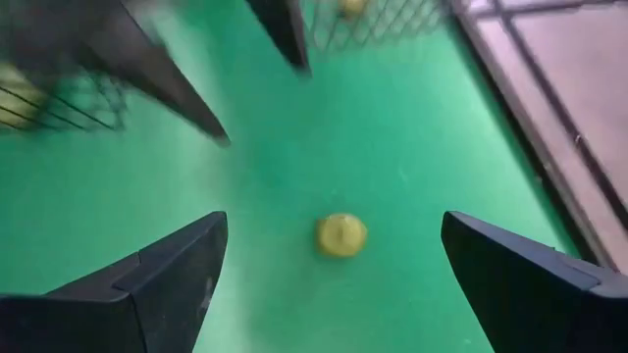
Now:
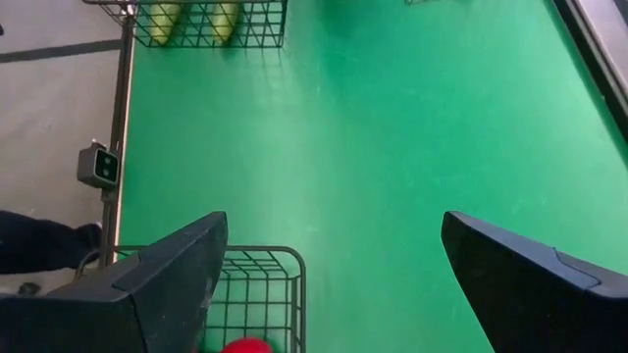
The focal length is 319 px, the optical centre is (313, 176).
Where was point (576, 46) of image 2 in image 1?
[496, 112]
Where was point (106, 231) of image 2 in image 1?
out of view
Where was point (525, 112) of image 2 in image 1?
[452, 204]
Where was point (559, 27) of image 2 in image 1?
[476, 88]
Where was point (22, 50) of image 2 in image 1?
out of view
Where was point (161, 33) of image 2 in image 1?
out of view
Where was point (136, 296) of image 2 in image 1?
on the gripper
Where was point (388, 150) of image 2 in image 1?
[277, 281]
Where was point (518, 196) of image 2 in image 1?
[455, 331]
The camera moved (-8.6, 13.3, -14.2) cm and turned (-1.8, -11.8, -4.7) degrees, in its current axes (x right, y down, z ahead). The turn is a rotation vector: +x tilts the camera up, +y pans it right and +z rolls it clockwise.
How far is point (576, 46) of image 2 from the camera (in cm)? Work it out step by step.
In image 1: (496, 112)
Lens distortion: small
Corrected for the turn = (496, 112) rotated by (1.8, 11.8, 4.7) degrees = (605, 111)
Parallax in y = 111 - 46 = 65 px
Pixels from centre = 111 - 176 = -65 px
Depth = (focal length * move down - pixels from centre * move ahead) / parallax = (319 * 13.3 - (-65) * (-14.2)) / 65 = (4242.7 - 923) / 65 = 3319.7 / 65 = 51.1 cm
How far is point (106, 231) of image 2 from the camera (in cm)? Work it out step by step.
In image 1: out of view, so can't triangulate
Depth by eye ~ 45.2 cm
